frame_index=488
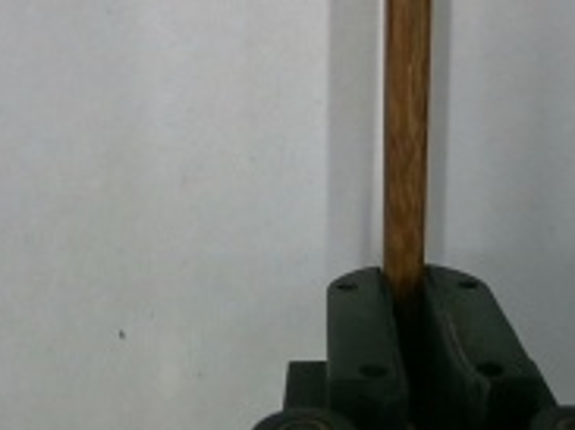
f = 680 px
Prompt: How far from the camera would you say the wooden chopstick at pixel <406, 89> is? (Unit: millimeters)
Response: 109 mm

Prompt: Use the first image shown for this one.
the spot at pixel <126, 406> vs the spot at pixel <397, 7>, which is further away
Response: the spot at pixel <126, 406>

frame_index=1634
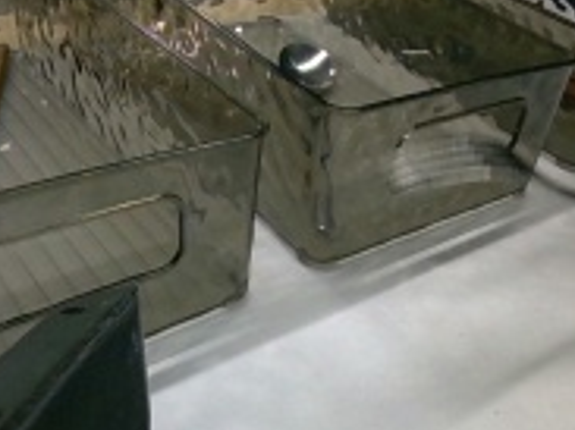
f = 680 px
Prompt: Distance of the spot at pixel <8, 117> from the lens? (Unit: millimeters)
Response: 372 mm

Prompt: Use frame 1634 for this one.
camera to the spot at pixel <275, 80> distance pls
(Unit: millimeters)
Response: 274 mm

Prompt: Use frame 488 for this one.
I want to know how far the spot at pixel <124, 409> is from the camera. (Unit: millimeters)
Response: 127 mm

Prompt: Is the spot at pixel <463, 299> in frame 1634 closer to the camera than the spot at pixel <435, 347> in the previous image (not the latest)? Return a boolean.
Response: false

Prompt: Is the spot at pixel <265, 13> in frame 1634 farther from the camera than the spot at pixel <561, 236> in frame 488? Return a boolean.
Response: true

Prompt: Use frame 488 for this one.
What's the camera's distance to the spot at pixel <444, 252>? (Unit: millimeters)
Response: 112 mm

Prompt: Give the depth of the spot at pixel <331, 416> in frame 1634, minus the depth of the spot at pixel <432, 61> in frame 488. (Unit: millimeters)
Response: 122 mm

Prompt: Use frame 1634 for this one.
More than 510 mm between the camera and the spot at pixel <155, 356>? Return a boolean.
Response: false

